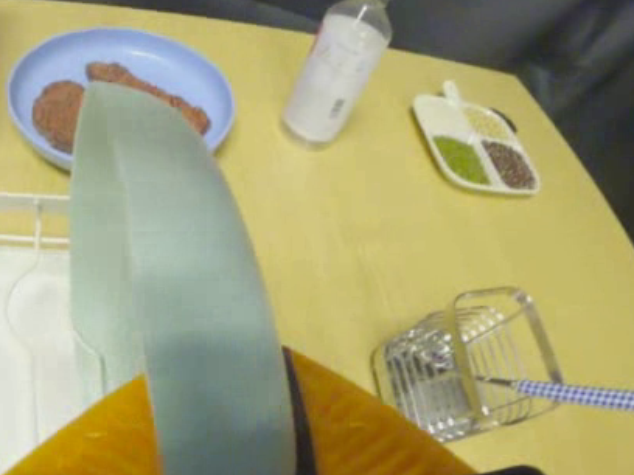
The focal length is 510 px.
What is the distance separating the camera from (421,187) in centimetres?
50.3

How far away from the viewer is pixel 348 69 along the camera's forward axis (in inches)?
15.65

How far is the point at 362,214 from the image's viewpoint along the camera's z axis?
1.470ft

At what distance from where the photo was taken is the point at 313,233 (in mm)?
412

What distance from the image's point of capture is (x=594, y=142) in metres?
1.021

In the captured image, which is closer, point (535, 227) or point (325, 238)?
point (325, 238)

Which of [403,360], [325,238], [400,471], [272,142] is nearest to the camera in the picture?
[400,471]

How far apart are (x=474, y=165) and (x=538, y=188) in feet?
0.308

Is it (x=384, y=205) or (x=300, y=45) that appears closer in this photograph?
(x=384, y=205)

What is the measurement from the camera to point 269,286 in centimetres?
36.5

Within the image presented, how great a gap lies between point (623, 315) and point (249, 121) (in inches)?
18.77

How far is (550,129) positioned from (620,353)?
41.0 centimetres

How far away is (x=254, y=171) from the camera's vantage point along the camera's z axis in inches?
16.92

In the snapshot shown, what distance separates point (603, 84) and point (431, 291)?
0.802 meters

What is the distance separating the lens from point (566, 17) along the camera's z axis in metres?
0.741

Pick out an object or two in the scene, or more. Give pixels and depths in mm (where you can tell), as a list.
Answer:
- pale green plate (177,315)
- table (358,238): 428 mm
- small wire basket (465,360)
- spoon (574,391): 257 mm

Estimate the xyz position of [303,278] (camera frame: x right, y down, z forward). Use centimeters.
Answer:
(-0.9, 3.6, 38.1)

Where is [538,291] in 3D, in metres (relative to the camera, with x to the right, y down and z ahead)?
(0.220, 0.067, 0.470)
